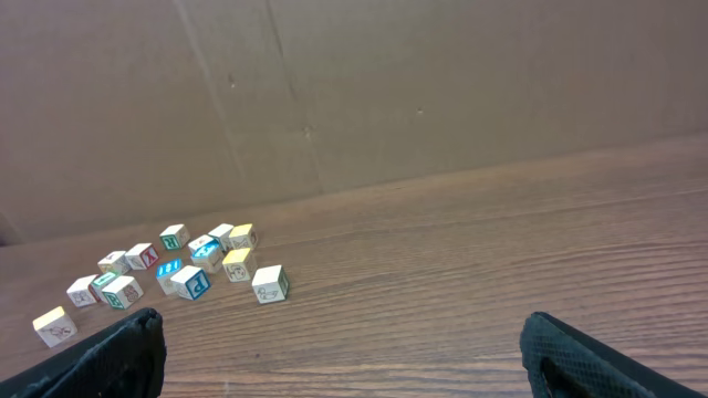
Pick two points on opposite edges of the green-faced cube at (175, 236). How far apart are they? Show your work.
True size ≈ 4.2 cm
Opposite edges: (163, 243), (187, 231)
Apparent size = √((187 − 163)² + (243 − 231)²) = 27 px
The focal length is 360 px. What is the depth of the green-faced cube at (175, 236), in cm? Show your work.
Depth = focal length × true size ÷ apparent size = 360 × 4.2 ÷ 27 = 56.0 cm
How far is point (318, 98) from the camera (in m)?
0.591
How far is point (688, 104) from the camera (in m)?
0.532
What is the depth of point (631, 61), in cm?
51.6
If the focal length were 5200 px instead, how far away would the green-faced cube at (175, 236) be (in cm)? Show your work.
Depth = focal length × true size ÷ apparent size = 5200 × 4.2 ÷ 27 = 808.9 cm
